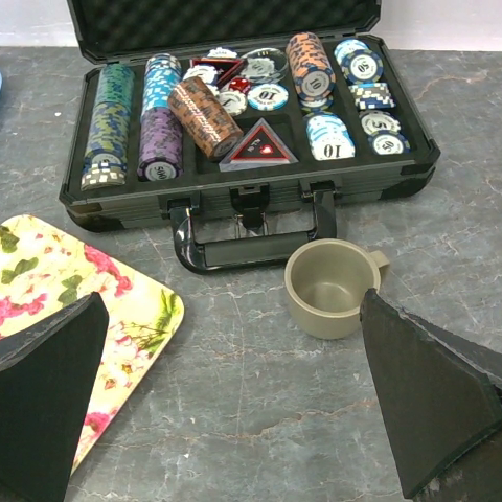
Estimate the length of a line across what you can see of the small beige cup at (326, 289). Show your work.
Physical span ≈ 7.3 cm
Edges: (308, 333), (347, 241)
Span in the image = √((347 − 308)² + (333 − 241)²) = 100 px
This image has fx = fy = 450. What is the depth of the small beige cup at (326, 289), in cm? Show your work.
Depth = focal length × physical span ÷ span in the image = 450 × 7.3 ÷ 100 = 32.9 cm
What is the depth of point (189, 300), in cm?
38.0
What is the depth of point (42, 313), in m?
0.379
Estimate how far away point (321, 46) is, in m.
0.468
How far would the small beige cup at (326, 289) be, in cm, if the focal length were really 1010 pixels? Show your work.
Depth = focal length × physical span ÷ span in the image = 1010 × 7.3 ÷ 100 = 73.7 cm
